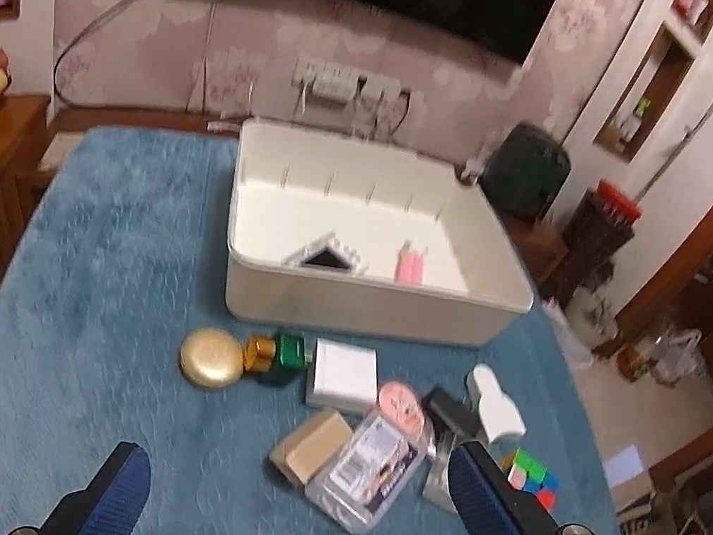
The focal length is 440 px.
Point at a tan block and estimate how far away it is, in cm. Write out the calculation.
Position in the image: (312, 439)
Edge pixels: (281, 474), (341, 415)
Span in pixels = sqrt((341 - 281)^2 + (474 - 415)^2) = 84 px
Actual span ≈ 6.0 cm
Distance from the camera = focal length * actual span / span in pixels = 440 * 6.0 / 84 = 31.4 cm
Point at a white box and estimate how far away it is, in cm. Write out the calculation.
Position in the image: (344, 373)
Edge pixels: (307, 370), (378, 385)
Span in pixels = sqrt((378 - 307)^2 + (385 - 370)^2) = 73 px
Actual span ≈ 6.0 cm
Distance from the camera = focal length * actual span / span in pixels = 440 * 6.0 / 73 = 36.2 cm
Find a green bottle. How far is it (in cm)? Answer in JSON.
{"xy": [287, 354], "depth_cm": 34.3}
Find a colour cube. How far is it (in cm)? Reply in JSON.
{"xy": [531, 478], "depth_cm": 30.7}
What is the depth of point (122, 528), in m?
0.090
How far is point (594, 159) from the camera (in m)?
1.286
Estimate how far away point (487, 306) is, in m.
0.378
